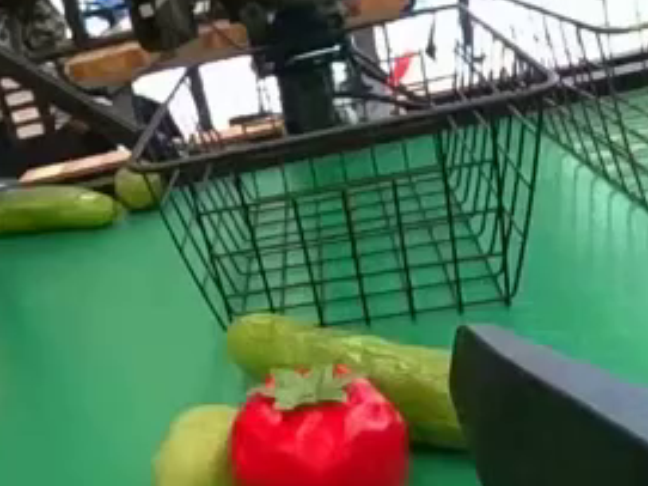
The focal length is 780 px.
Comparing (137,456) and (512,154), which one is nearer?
(137,456)

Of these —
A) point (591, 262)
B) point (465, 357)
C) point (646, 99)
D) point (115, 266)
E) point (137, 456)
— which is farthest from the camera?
point (646, 99)

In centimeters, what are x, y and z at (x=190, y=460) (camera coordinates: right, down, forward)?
(-5.6, 9.0, 32.0)

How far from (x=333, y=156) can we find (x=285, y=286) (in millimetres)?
273

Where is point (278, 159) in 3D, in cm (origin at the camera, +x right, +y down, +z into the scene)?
(-4.4, -7.7, 72.8)

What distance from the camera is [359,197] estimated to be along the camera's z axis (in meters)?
0.652

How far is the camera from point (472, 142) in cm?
69.3

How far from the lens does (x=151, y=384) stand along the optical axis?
0.439m

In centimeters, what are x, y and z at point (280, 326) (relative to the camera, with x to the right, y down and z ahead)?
(-2.3, 4.2, 39.2)

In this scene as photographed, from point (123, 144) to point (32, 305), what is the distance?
0.259 m

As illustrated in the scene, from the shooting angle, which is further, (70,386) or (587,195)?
(587,195)

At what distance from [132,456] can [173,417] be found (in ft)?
0.109

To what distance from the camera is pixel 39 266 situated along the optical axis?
0.629 m

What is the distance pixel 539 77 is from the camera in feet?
2.501

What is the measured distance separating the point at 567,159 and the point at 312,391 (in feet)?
1.332

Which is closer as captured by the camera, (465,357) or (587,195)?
(465,357)

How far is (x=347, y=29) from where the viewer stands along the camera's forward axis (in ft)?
2.313

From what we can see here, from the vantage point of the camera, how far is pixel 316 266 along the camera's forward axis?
0.540m

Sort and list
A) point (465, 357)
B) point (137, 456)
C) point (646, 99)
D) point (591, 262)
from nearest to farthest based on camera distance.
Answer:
point (465, 357), point (137, 456), point (591, 262), point (646, 99)

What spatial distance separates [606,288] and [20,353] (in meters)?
0.357

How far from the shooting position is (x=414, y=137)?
0.761 meters

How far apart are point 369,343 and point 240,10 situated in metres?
0.307

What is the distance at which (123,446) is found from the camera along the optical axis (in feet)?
1.272
